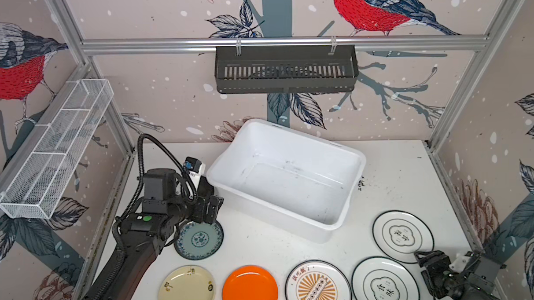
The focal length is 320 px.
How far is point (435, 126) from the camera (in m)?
1.212
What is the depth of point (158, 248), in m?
0.583
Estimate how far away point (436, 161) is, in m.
1.237
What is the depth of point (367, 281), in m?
0.888
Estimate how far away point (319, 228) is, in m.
0.848
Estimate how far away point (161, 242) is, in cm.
59.4
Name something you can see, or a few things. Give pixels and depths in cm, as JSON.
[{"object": "green blue floral plate", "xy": [193, 241], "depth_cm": 97.5}, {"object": "white plate orange sunburst", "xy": [318, 291], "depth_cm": 86.9}, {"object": "white plastic bin", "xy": [299, 181], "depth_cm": 112.8}, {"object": "black hanging wire basket", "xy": [272, 69], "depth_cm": 107.1}, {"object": "cream yellow plate", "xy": [187, 290], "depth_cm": 87.6}, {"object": "white wire mesh shelf", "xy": [66, 126], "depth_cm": 85.4}]
